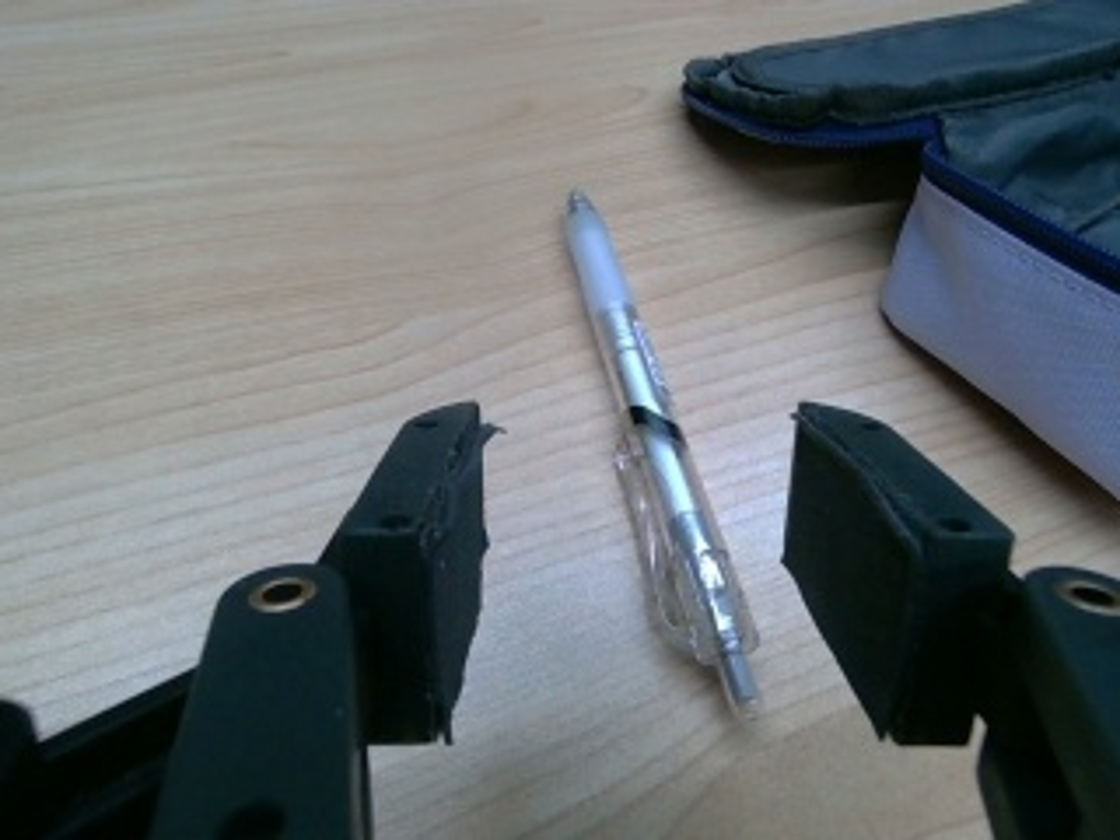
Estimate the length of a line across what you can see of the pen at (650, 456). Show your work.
True size ~ 1.4 cm
Edge pixels: (618, 468), (685, 445)
Apparent size = sqrt((685 - 618)**2 + (468 - 445)**2) = 71 px
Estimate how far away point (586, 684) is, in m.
0.134
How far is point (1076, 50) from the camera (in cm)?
20.6
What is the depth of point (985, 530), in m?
0.070
